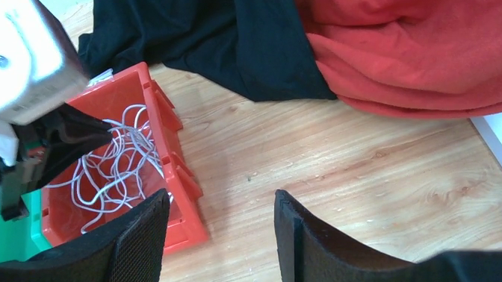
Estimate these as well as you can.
The camera is separated from the black garment near 215,27 by 39 cm.
The black garment near 215,27 is positioned to the gripper's left.
